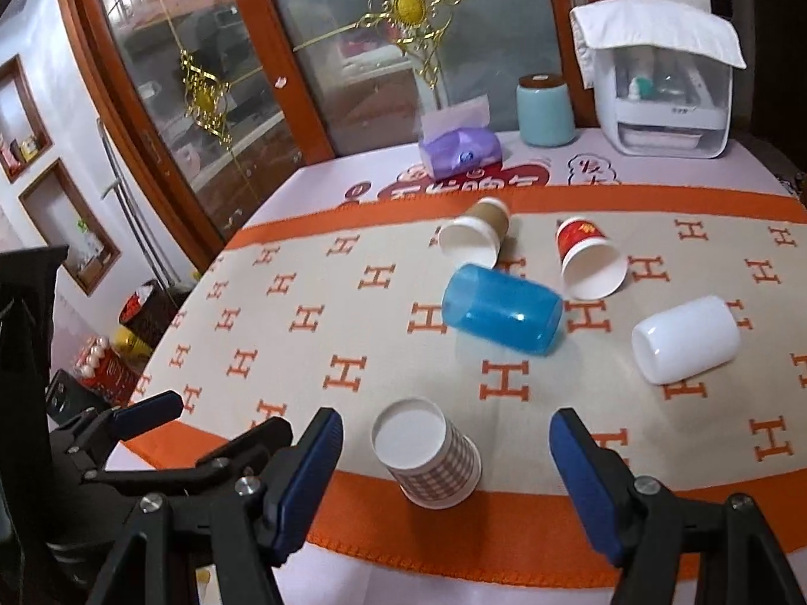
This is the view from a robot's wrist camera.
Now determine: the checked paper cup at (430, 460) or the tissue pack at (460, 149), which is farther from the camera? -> The tissue pack
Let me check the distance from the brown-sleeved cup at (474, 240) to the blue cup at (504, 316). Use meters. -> Approximately 0.126 m
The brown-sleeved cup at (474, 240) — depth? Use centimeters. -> Approximately 41.3 cm
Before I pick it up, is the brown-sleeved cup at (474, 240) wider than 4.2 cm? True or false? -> True
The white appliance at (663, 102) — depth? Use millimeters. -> Approximately 448 mm
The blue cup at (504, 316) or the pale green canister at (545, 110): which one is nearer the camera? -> The blue cup
